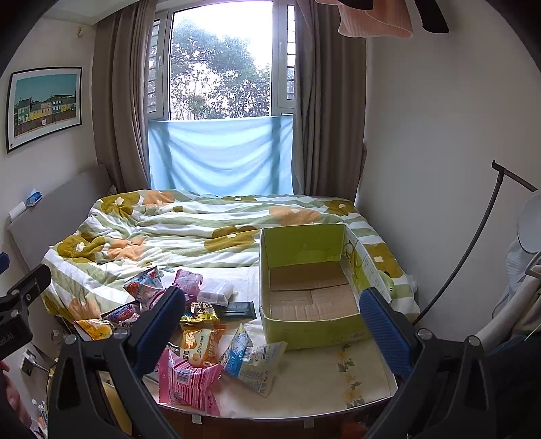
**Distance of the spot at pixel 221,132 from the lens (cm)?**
149.7 cm

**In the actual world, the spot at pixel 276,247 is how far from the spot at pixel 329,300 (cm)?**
20.8 cm

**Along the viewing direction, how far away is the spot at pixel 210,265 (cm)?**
86.0 cm

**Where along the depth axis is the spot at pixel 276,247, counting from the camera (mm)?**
585 mm

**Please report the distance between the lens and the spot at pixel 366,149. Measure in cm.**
135.2 cm

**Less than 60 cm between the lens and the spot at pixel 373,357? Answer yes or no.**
Yes

